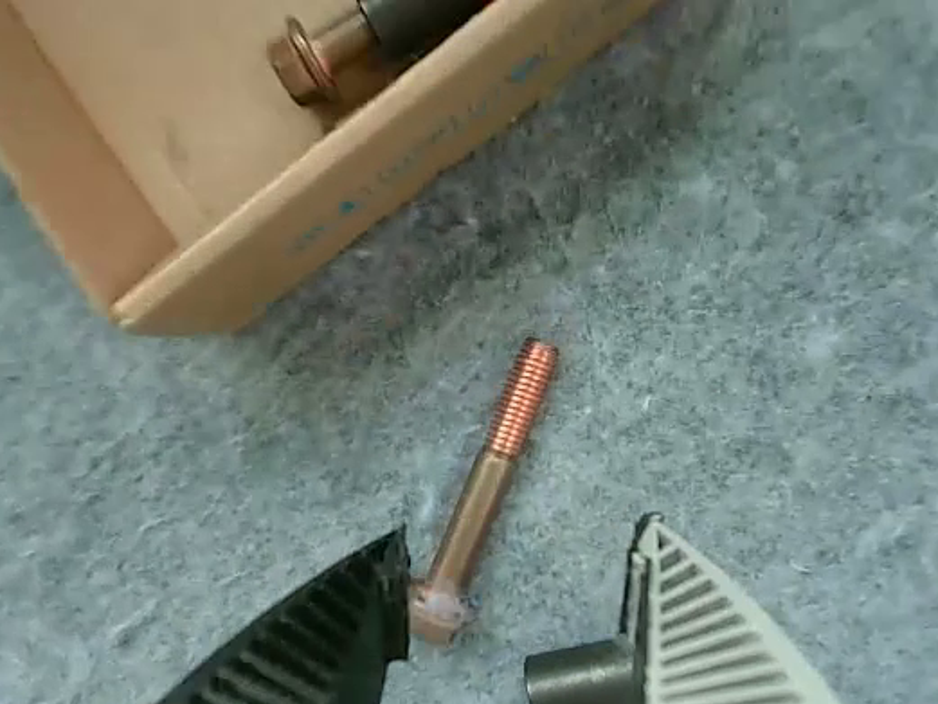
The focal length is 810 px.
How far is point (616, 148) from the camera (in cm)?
18.5
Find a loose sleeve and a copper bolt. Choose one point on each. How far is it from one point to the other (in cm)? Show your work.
Loose sleeve: pixel (575, 686), depth ≈ 18.3 cm
Copper bolt: pixel (481, 496), depth ≈ 18.9 cm
Offset across the image ≈ 4.7 cm
Depth offset = 18.9 - 18.3 = 0.6 cm
Distance = √(offset across the image² + depth offset²) = √(4.7² + 0.6²) = 4.7 cm
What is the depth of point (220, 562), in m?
0.212
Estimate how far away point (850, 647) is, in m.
0.186
